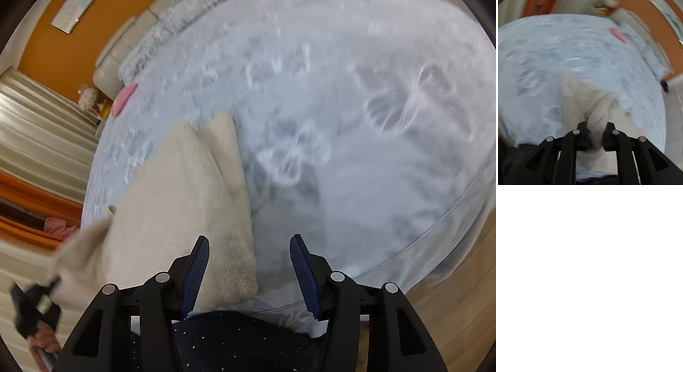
Input: Could you estimate how far the point at <656, 60> is from the camera?
Output: 47.5 inches.
Input: Guess how far the point at <652, 67> is from the lens.
Output: 47.2 inches.
Input: Distance between the point at <652, 67> and the point at <547, 61> please
Output: 61.8 inches.
Input: How far is the point at <551, 49> located from the point at <577, 77>?
Output: 6.0 inches.
